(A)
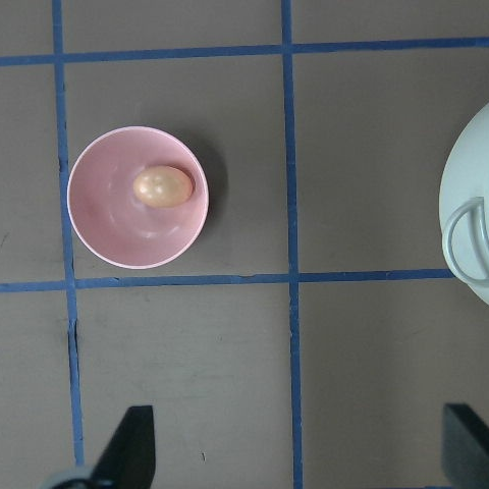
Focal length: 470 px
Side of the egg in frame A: left.
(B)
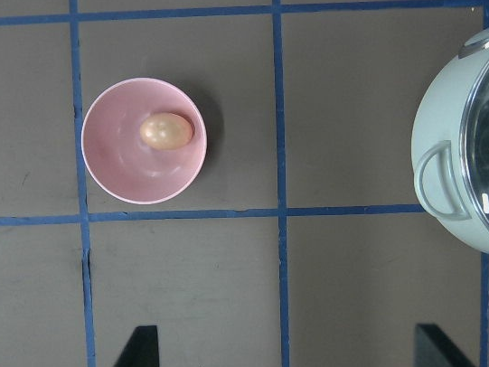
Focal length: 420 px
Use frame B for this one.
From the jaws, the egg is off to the left as seen in the photo.
